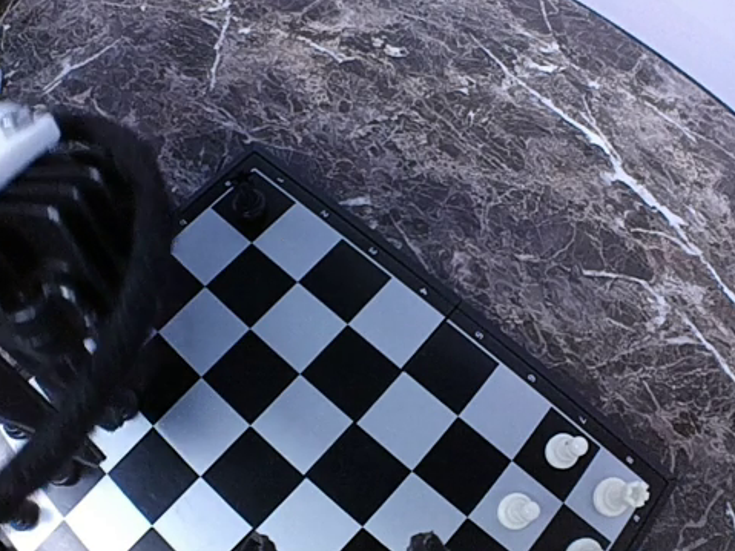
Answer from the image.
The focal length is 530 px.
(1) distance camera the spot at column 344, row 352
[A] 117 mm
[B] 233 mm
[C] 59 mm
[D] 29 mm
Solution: [B] 233 mm
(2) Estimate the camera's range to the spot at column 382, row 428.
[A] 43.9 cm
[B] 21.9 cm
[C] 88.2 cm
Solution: [B] 21.9 cm
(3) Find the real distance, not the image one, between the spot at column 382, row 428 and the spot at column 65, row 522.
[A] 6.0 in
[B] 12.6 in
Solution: [A] 6.0 in
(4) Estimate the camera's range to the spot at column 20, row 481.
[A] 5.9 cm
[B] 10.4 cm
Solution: [A] 5.9 cm
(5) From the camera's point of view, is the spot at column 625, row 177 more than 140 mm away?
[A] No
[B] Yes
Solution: [B] Yes
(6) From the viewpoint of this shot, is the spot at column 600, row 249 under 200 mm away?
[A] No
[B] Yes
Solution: [A] No
